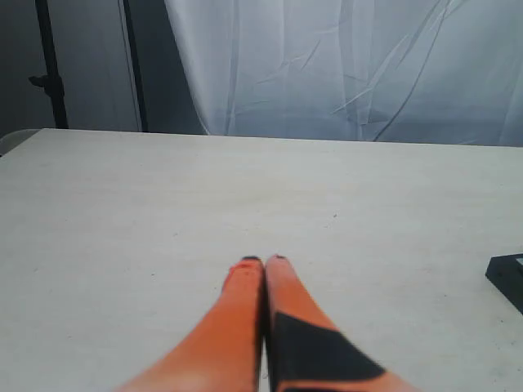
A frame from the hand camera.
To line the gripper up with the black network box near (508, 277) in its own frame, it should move 229 mm right and 147 mm down.
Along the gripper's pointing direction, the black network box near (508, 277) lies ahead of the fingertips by 220 mm.
